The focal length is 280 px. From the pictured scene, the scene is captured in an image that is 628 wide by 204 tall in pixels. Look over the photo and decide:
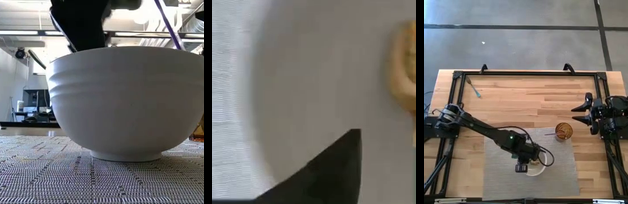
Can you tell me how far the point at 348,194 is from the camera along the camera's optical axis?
0.078m

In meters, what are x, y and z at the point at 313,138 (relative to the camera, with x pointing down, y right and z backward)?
(0.022, 0.000, -0.172)

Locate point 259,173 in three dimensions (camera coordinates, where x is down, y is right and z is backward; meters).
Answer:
(0.042, -0.031, -0.179)

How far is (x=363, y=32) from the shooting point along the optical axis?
0.552 ft

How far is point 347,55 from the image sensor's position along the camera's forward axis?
0.169 m

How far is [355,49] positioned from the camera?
6.64 inches

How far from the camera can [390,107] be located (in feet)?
0.544

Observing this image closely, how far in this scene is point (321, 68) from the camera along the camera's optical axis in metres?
0.173

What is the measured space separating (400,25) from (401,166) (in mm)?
86

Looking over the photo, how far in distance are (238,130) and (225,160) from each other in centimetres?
1.9

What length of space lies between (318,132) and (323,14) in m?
0.070

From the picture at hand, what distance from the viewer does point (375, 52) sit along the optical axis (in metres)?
0.167

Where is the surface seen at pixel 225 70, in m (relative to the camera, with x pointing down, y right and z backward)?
(-0.018, -0.050, -0.179)

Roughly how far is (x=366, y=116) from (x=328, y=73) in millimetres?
34

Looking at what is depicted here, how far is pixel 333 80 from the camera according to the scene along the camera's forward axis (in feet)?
0.565

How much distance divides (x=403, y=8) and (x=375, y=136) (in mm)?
80

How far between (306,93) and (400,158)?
0.069m

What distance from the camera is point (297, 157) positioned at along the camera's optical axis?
0.173 meters
